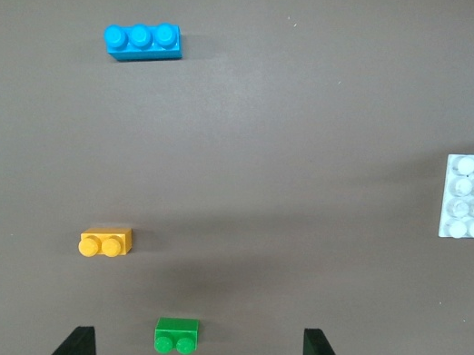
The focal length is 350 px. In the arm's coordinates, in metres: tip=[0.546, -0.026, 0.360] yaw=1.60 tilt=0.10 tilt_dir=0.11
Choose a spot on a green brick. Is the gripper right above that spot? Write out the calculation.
Green brick: pixel (177, 334)
Going straight down, the gripper lands at: (214, 198)
Error right in the image ≈ -0.059 m
Error up in the image ≈ -0.194 m
Image right, in the arm's axes = (cos(yaw), sin(yaw)) = (cos(1.60), sin(1.60)) = (-0.029, 1.000)
Image up, in the arm's axes = (-sin(yaw), cos(yaw)) = (-1.000, -0.029)
Move = error right * image right + error up * image up = -0.059 * (-0.029, 1.000) + (-0.194) * (-1.000, -0.029) = (0.196, -0.053) m
Target = tip + move = (0.546, -0.026) + (0.196, -0.053) = (0.742, -0.079) m
Distance to move = sqrt(0.196^2 + (-0.053)^2) = 0.203 m
Lined up (within 0.02 m)? 0.203 >= 0.02, so no
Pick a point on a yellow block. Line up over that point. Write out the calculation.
Yellow block: pixel (110, 241)
Going straight down, the gripper lands at: (214, 198)
Error right in the image ≈ -0.141 m
Error up in the image ≈ -0.047 m
Image right, in the arm's axes = (cos(yaw), sin(yaw)) = (cos(1.60), sin(1.60)) = (-0.029, 1.000)
Image up, in the arm's axes = (-sin(yaw), cos(yaw)) = (-1.000, -0.029)
Move = error right * image right + error up * image up = -0.141 * (-0.029, 1.000) + (-0.047) * (-1.000, -0.029) = (0.051, -0.140) m
Target = tip + move = (0.546, -0.026) + (0.051, -0.140) = (0.597, -0.166) m
Distance to move = sqrt(0.051^2 + (-0.140)^2) = 0.149 m
Already lined up (within 0.02 m)? 0.149 >= 0.02, so no
